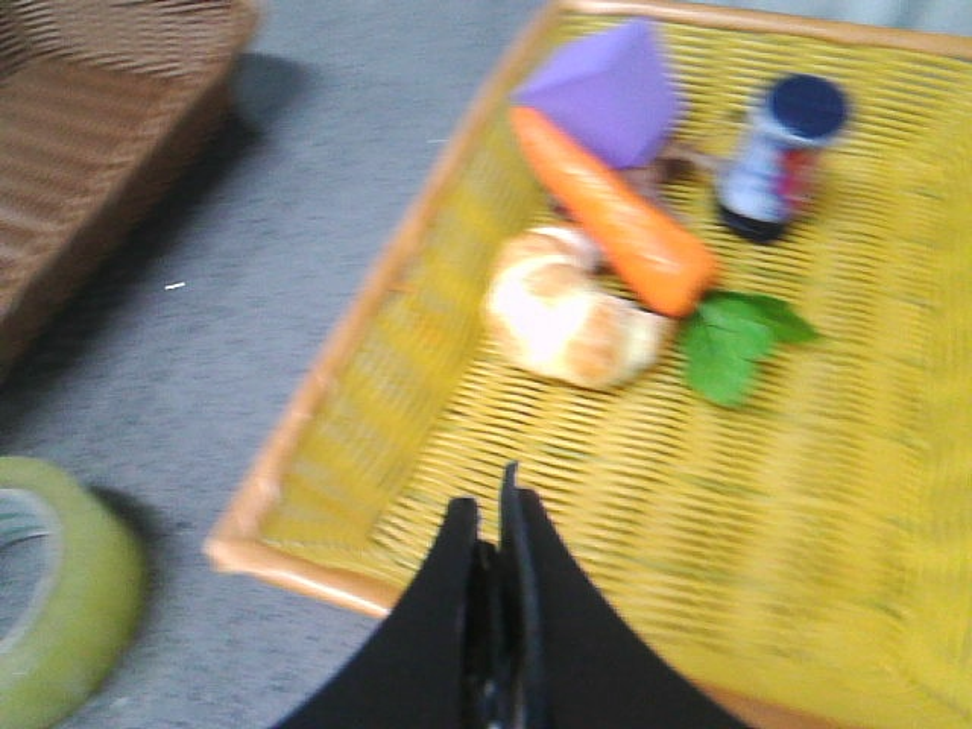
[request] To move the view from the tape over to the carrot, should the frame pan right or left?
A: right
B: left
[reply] A
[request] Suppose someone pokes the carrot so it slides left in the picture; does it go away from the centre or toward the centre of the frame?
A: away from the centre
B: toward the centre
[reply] B
